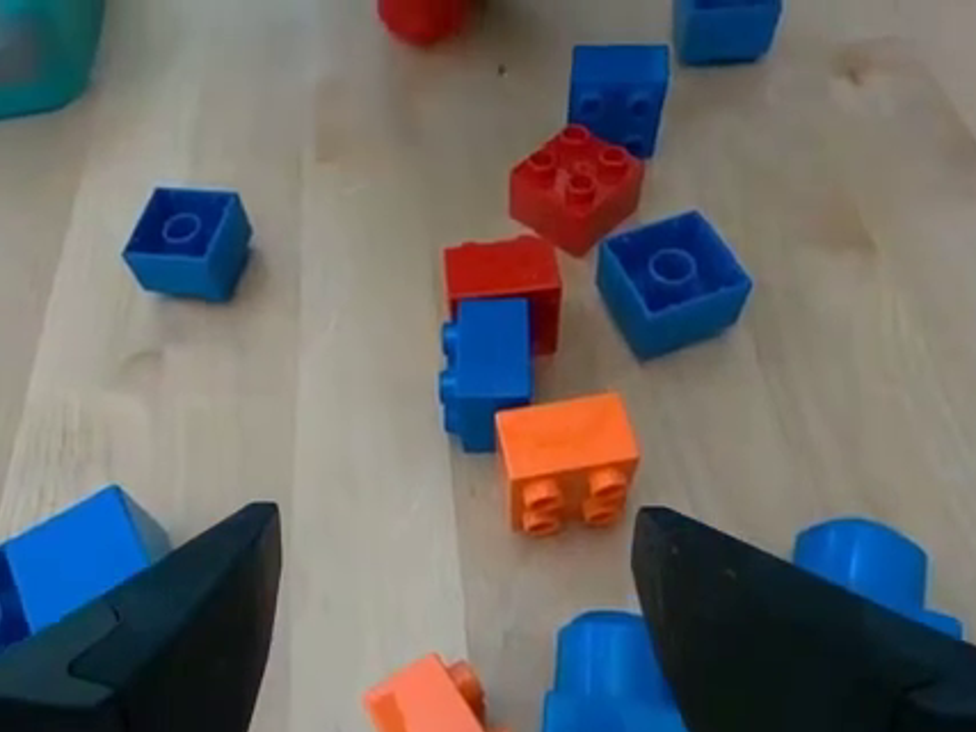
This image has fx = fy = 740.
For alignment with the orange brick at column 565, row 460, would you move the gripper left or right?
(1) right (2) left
(1)
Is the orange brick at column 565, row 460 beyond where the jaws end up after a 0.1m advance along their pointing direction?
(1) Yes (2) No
(2)
